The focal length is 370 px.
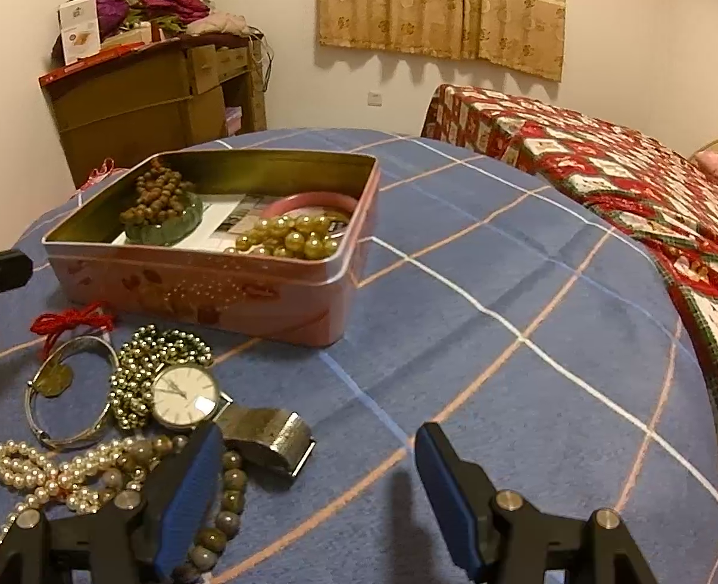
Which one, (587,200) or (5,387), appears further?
(587,200)

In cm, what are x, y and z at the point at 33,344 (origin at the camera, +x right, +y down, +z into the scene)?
(-19.8, 2.6, 15.6)

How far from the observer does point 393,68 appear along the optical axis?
6.332 ft

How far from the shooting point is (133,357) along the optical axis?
0.15m

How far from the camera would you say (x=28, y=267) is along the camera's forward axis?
0.432 feet

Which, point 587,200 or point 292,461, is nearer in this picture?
point 292,461

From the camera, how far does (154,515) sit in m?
0.06

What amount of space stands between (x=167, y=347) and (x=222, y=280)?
0.04 metres

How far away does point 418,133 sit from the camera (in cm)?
221.3

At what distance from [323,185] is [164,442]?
222mm

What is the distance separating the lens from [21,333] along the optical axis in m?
0.16

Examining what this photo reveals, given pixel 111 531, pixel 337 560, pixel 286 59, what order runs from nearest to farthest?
pixel 111 531 < pixel 337 560 < pixel 286 59

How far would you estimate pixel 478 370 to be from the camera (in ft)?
0.55

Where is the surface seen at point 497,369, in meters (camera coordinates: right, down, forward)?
(0.069, 0.036, 0.167)

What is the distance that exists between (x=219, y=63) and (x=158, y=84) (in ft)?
1.33

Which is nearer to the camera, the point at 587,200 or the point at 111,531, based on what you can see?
the point at 111,531

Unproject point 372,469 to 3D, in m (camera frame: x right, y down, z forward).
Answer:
(0.007, 0.067, 0.127)

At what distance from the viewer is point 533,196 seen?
1.067ft

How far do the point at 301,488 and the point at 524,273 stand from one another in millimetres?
195

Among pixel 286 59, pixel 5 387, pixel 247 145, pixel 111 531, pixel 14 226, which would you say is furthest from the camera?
pixel 286 59

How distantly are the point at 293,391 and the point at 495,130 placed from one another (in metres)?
0.83

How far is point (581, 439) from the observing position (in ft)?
0.44

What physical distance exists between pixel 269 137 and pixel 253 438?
0.40 m
